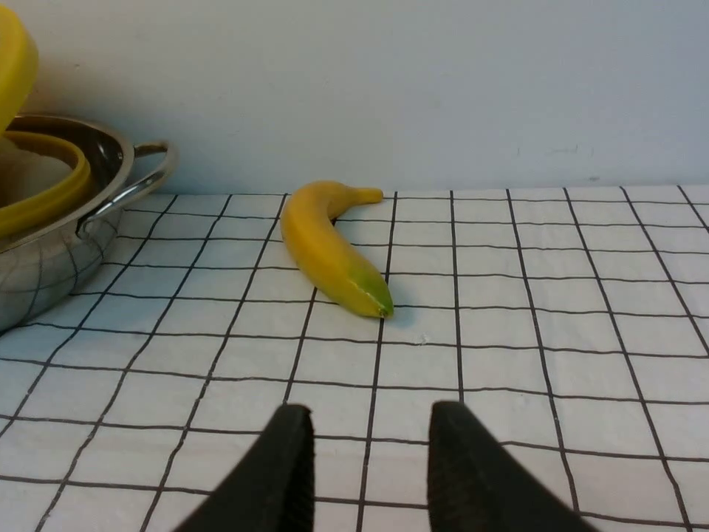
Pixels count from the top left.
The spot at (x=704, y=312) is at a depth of 41.0 centimeters.
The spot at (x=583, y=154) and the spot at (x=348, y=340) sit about 28.8 centimeters from each other.
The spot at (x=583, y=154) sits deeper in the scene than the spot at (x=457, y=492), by 46.7 centimeters.
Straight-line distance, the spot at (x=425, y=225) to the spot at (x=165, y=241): 20.0 centimeters.
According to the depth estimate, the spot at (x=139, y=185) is 43.3 centimeters from the camera.
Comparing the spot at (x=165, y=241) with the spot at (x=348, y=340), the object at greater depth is the spot at (x=165, y=241).
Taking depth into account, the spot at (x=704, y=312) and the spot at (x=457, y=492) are 37.4 centimeters apart.
